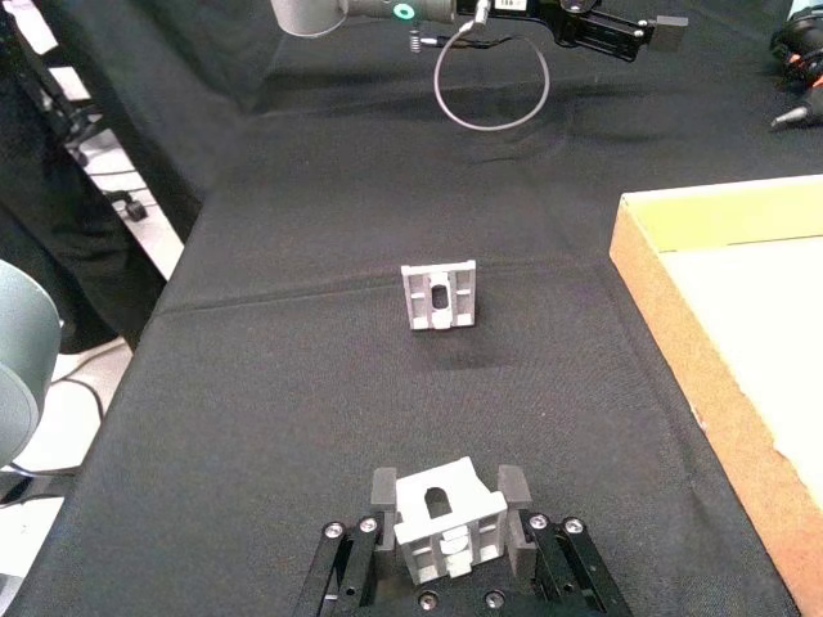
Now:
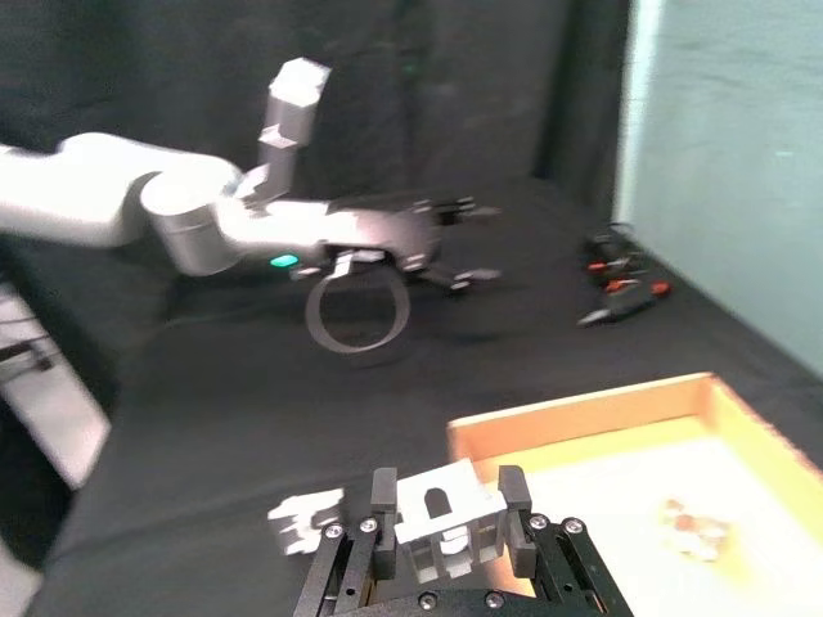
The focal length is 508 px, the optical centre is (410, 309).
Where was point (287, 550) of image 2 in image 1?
[413, 324]
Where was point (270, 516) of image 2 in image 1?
[396, 273]
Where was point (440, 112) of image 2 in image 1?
out of view
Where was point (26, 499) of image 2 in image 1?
[128, 325]
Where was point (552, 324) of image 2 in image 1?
[727, 128]
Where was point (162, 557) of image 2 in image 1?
[265, 323]
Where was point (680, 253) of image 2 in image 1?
out of view
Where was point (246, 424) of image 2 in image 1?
[353, 208]
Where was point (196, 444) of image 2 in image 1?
[297, 223]
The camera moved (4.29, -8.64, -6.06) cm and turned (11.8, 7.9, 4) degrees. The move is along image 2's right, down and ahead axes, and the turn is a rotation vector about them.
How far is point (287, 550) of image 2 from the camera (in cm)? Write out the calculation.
Match in image 1: (413, 324)
Lens distortion: small
Without the rotation = (413, 324) rotated by (-11.8, -7.9, -4) degrees = (346, 434)
Disparity in y = 434 − 550 = -116 px
Pixels from centre = 434 − 309 = 125 px
Depth = (focal length × move down − pixels from centre × move ahead) / disparity = (508 × (-8.64) − 125 × (-6.06)) / (-116) = (-4389.12 − (-757.5)) / (-116) = -3631.62 / (-116) = 31.3 cm
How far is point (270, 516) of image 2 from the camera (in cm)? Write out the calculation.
Match in image 1: (396, 273)
Lens distortion: small
Without the rotation = (396, 273) rotated by (-11.8, -7.9, -4) degrees = (326, 382)
Disparity in y = 382 − 516 = -134 px
Pixels from centre = 382 − 309 = 73 px
Depth = (focal length × move down − pixels from centre × move ahead) / disparity = (508 × (-8.64) − 73 × (-6.06)) / (-134) = (-4389.12 − (-442.38)) / (-134) = -3946.74 / (-134) = 29.5 cm
